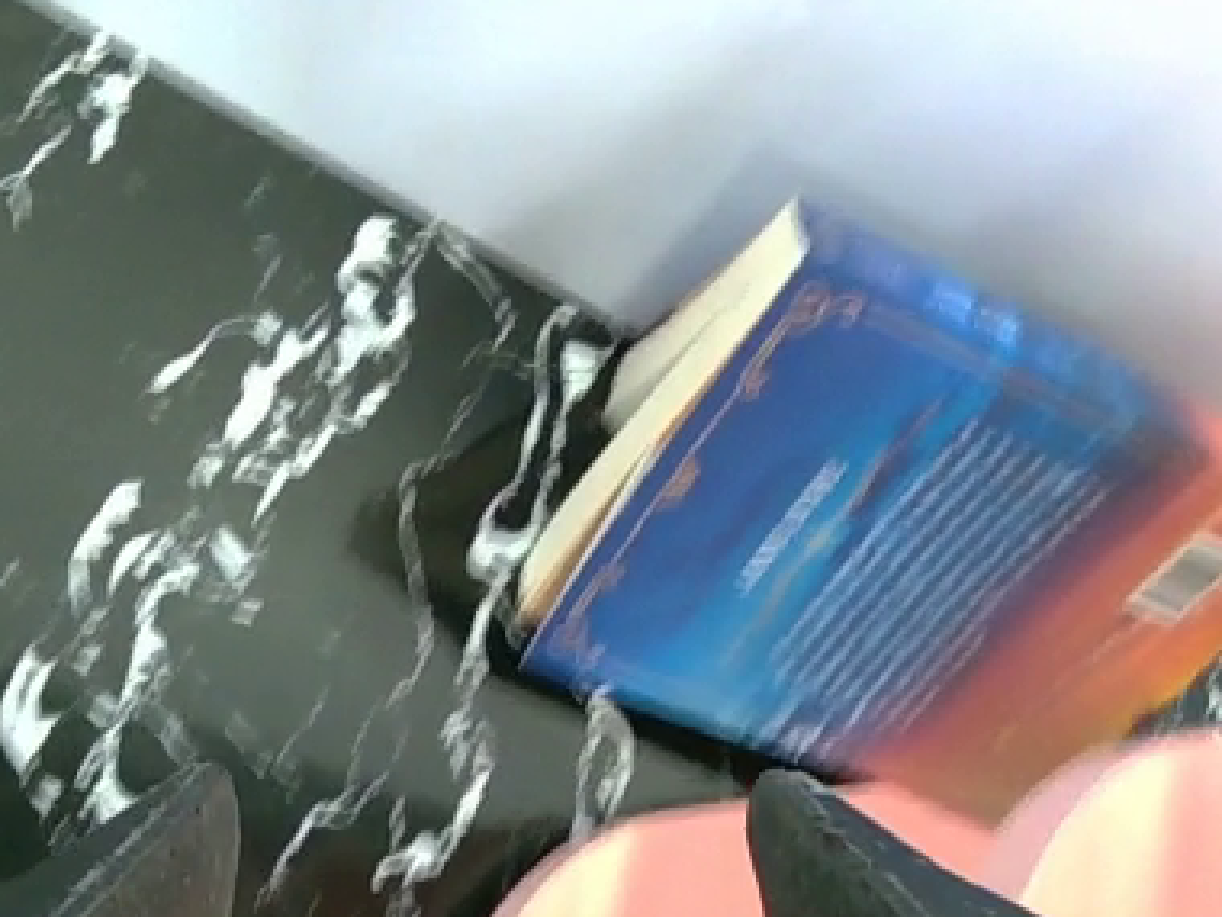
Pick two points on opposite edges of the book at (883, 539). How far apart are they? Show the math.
Actual span ≈ 21.1 cm
Edge pixels: (606, 407), (1189, 685)
Apparent span = √((1189 - 606)² + (685 - 407)²) = 646 px
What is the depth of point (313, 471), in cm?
36.9
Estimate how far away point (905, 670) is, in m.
0.389
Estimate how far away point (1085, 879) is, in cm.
21.7
